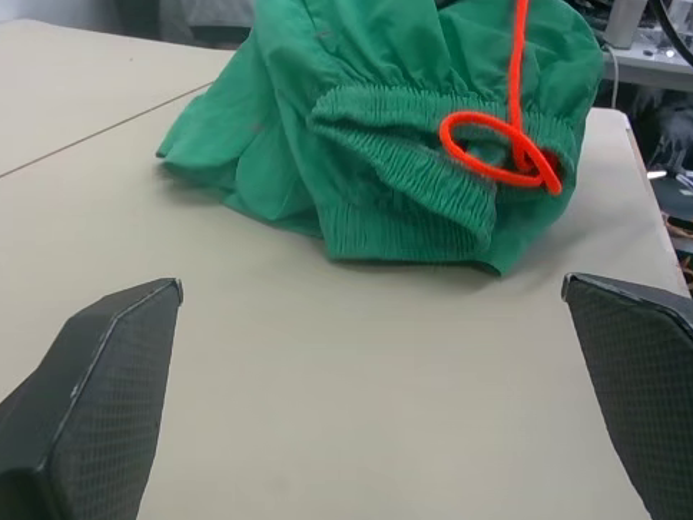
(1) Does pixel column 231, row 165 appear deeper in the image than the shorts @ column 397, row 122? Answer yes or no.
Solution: yes
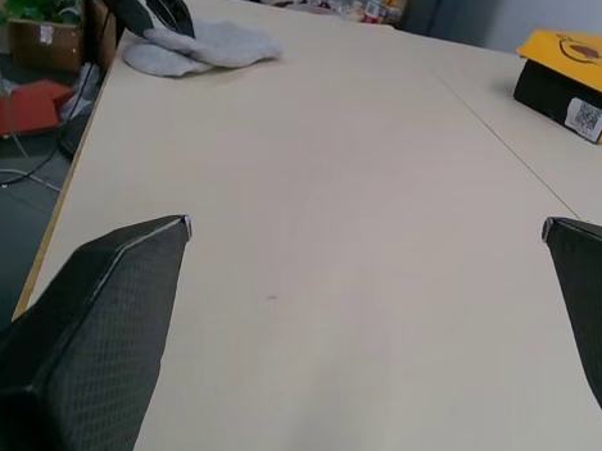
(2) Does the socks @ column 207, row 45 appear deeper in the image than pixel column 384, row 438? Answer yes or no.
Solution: yes
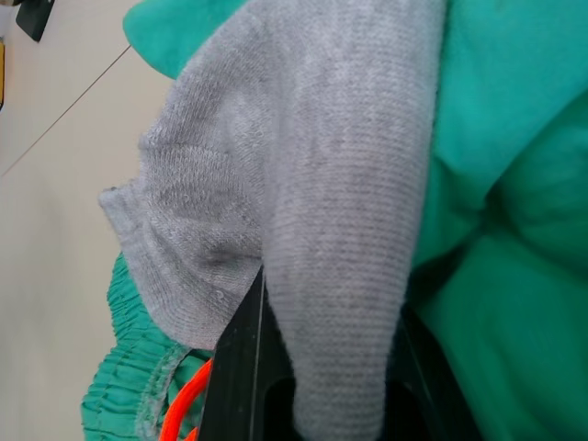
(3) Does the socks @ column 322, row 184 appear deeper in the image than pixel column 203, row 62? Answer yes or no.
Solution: no
